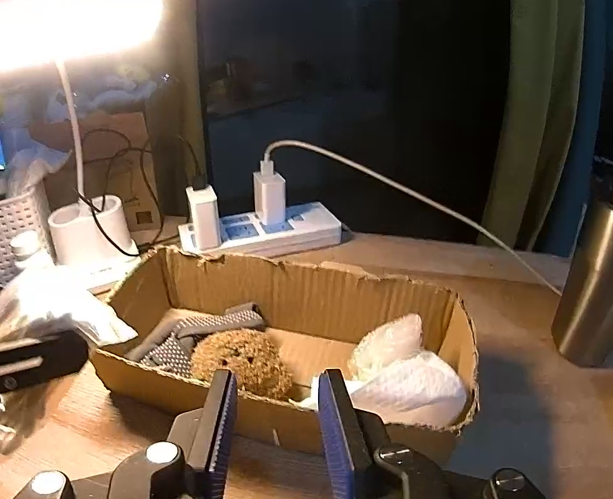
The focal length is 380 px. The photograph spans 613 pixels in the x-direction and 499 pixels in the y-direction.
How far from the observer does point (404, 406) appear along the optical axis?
18.8 cm

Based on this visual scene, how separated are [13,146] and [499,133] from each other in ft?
3.00

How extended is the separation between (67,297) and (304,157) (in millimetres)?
682

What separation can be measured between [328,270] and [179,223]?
29.9cm

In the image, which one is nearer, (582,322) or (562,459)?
(562,459)

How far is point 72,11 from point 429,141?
0.76 m

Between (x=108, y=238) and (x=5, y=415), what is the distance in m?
0.29

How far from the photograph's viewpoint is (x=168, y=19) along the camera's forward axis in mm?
435

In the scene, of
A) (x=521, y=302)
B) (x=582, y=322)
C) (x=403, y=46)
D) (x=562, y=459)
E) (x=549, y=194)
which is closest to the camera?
(x=562, y=459)

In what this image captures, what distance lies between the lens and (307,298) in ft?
1.03

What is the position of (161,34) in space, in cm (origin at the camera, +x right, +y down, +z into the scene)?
(-19.3, -30.3, 44.5)

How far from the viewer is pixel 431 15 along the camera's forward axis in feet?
2.23

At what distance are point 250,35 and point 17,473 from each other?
0.74m

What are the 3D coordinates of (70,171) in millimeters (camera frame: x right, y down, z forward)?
(-284, -101, 397)

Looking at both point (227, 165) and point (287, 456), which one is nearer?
point (287, 456)

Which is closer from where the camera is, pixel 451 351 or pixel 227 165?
pixel 451 351

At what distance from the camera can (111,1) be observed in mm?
200

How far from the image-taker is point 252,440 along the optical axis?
0.24 meters

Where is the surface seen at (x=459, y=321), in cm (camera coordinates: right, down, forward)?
(11.3, 5.1, 26.3)

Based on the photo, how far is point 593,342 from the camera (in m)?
0.27

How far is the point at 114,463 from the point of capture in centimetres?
21.2

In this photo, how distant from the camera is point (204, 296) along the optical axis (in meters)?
0.34

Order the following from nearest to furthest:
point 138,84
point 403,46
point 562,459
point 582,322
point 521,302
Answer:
point 562,459 < point 582,322 < point 521,302 < point 138,84 < point 403,46
